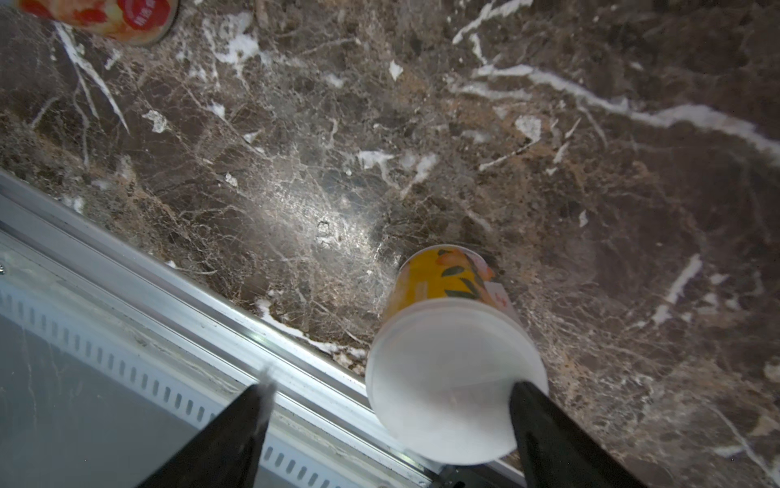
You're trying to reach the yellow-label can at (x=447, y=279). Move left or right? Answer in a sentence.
For alignment with the yellow-label can at (x=447, y=279), the direction of travel is right.
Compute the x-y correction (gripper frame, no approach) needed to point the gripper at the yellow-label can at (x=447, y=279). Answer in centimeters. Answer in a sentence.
The in-plane displacement from the gripper axis to the yellow-label can at (x=447, y=279) amounts to 2.4 cm to the right and 2.5 cm up.
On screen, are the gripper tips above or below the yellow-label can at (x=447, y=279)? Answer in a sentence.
The gripper tips appear below the yellow-label can at (x=447, y=279) in the photo.
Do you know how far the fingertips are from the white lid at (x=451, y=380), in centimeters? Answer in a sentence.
From the end effector fingertips to the white lid at (x=451, y=380) it is 2.4 cm.
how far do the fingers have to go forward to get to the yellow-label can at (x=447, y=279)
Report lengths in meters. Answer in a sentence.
The approach-axis offset between the TCP and the yellow-label can at (x=447, y=279) is 0.034 m.
